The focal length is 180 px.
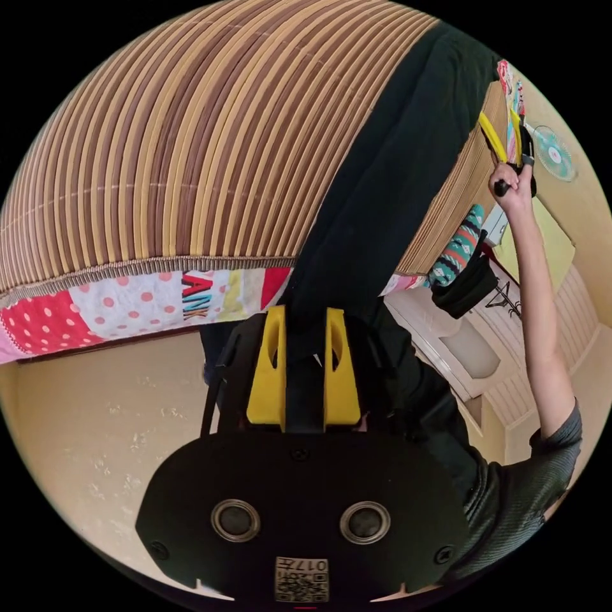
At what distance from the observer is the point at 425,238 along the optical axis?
0.445 metres

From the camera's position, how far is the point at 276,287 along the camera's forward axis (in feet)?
0.912

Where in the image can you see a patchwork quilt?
(127, 299)

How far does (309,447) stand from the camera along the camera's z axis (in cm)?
4.8

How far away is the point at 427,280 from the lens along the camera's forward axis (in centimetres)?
83.2

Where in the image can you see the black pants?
(382,191)
